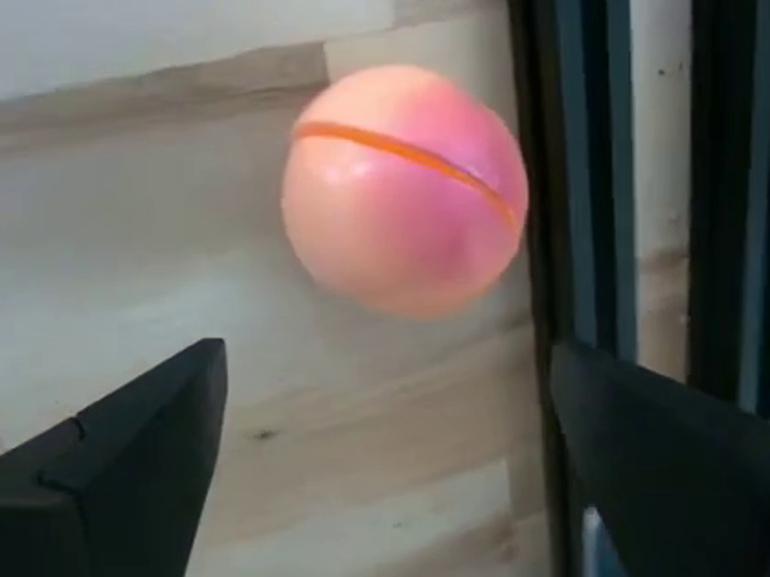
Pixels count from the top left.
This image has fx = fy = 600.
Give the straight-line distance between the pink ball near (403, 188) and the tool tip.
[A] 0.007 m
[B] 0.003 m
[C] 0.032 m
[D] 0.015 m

[C] 0.032 m

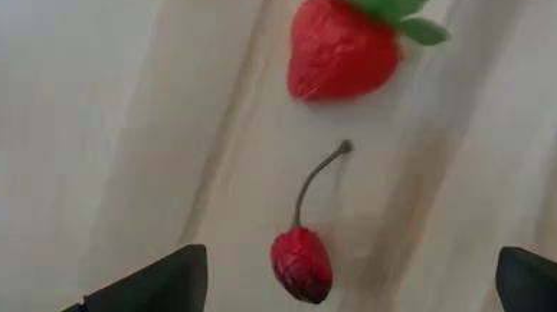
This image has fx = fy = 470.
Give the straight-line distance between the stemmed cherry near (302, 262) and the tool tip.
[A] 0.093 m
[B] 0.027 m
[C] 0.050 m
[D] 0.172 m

[B] 0.027 m

